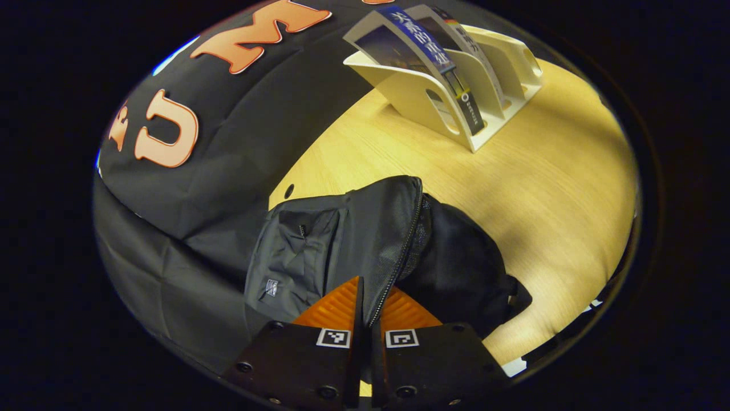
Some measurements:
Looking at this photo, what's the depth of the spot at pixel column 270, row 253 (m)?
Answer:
Approximately 0.312 m.
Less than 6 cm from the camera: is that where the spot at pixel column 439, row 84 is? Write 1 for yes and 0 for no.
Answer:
0
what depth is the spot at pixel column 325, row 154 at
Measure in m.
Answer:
Approximately 0.507 m.
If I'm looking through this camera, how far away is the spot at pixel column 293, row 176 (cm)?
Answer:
Approximately 60.1 cm.
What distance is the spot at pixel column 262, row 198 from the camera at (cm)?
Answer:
Approximately 69.6 cm.
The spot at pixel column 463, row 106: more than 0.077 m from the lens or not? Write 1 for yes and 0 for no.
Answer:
1
